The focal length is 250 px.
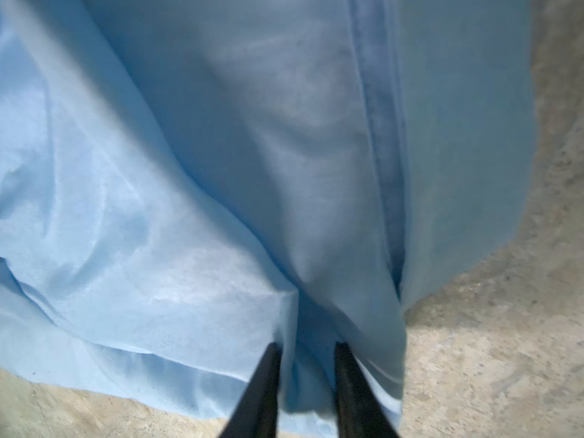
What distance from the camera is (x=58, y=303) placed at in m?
0.123

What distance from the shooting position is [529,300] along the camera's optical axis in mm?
80

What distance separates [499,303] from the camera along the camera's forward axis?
8.3 cm

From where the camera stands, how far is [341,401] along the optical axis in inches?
3.08

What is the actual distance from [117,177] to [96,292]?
2.15 inches

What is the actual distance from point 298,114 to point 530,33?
6.3 cm

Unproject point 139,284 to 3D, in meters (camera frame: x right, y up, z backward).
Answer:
(-0.058, -0.023, -0.098)

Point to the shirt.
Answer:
[173, 189]

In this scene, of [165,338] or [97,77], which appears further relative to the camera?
[165,338]

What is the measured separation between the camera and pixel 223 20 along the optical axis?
6.9 cm

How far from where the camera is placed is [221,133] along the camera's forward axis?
0.256ft

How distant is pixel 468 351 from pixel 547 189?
0.062m

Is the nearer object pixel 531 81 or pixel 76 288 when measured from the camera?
pixel 531 81

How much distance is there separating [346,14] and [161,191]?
7.2 cm

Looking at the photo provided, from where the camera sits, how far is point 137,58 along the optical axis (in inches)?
2.96

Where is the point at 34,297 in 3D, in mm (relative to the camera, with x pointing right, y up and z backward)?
(-136, -39, -138)

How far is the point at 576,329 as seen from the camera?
7.8cm

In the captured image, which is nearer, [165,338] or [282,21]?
[282,21]
